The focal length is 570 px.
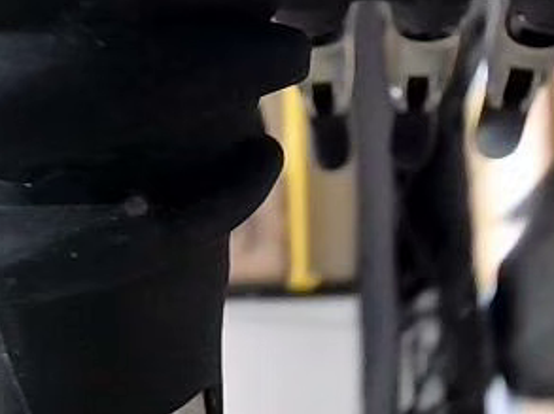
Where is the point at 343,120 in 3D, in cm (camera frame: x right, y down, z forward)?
(1.9, -2.5, 16.3)

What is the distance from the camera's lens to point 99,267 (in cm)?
5.5

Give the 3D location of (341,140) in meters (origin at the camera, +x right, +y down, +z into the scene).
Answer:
(0.019, -0.019, 0.168)

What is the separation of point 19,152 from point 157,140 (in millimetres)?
12

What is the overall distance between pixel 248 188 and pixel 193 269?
11 mm

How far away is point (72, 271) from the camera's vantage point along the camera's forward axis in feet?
0.178

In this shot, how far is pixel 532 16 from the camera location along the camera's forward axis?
0.104m

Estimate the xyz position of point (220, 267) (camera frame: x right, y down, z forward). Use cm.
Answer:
(-0.6, 0.7, 6.6)

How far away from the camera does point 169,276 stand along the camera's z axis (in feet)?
0.198

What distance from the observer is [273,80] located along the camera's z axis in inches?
2.51

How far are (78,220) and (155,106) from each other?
1.3cm

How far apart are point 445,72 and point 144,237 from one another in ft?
0.415

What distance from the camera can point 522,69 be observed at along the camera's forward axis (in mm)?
129

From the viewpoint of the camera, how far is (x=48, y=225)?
0.177 ft

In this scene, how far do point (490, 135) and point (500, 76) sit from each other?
2.7 cm

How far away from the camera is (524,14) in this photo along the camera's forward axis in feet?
0.343

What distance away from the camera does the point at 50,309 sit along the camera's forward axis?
0.056 metres
